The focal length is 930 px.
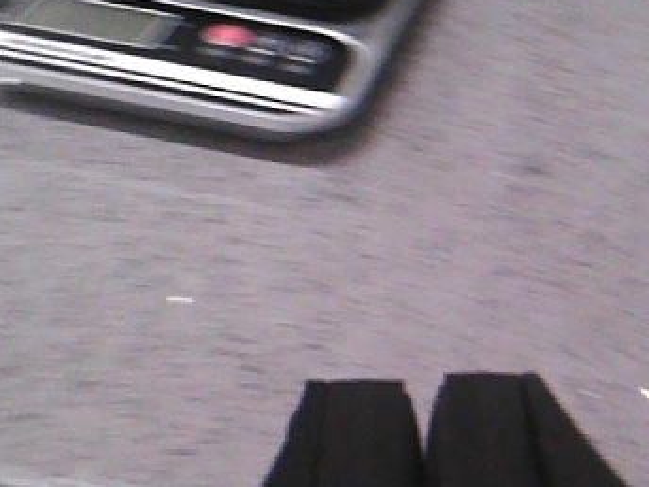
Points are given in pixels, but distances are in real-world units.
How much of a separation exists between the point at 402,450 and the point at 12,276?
21.1 centimetres

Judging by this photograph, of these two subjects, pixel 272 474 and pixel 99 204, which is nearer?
pixel 272 474

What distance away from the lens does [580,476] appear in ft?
0.281

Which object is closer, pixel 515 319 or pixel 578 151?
pixel 515 319

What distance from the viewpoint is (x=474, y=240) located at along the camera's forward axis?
284 millimetres

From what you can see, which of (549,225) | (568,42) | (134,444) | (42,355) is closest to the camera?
(134,444)

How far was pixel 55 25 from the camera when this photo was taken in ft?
1.104

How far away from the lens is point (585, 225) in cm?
28.8

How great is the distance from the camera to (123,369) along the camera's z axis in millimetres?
255

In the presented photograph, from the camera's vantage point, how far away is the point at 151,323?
26.6 centimetres

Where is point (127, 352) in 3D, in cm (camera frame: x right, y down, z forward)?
(-5.3, 2.9, 25.9)

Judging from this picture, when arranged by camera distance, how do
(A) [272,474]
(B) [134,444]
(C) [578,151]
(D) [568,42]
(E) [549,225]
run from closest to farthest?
(A) [272,474], (B) [134,444], (E) [549,225], (C) [578,151], (D) [568,42]

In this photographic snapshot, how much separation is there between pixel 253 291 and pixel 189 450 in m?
0.053

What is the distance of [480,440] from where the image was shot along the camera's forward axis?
0.095 metres

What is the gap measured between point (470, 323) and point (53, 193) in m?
0.140

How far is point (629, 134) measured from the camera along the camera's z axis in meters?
0.319

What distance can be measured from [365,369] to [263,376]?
1.07 inches

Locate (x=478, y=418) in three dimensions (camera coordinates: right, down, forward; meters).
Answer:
(0.016, 0.019, 0.099)

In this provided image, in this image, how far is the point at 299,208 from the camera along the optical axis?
0.297 m

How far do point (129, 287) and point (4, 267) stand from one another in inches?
1.50

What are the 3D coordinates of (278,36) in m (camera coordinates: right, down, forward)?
(-0.016, -0.073, 0.327)

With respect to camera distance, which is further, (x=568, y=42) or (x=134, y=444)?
(x=568, y=42)
